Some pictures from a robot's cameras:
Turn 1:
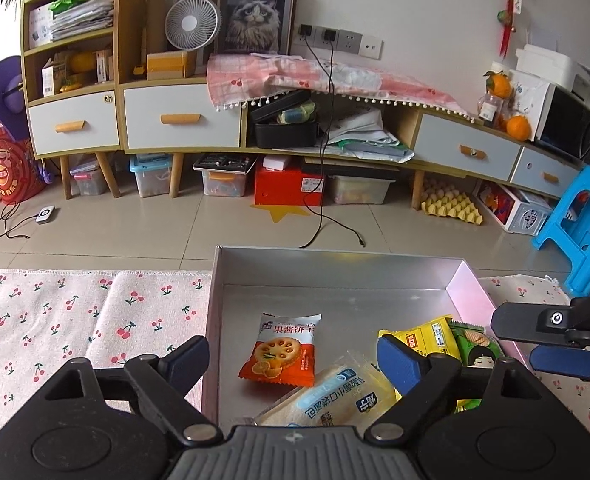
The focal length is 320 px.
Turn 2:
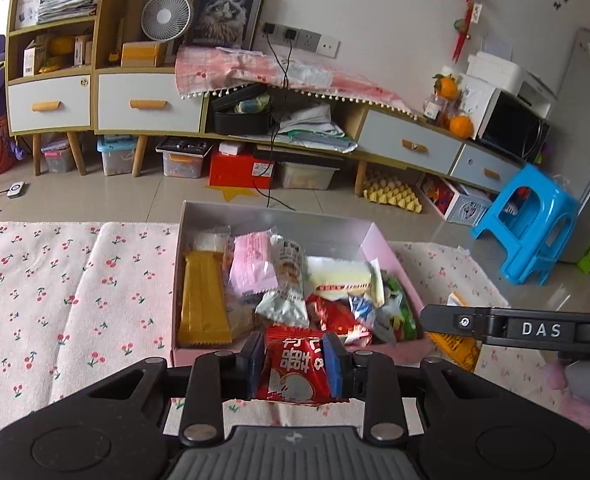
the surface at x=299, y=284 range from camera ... 28.8 centimetres
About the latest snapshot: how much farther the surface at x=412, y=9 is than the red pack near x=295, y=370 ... 88.7 centimetres
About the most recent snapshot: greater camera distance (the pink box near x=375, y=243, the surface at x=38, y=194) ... the surface at x=38, y=194
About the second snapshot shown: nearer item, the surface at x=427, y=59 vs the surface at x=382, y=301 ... the surface at x=382, y=301
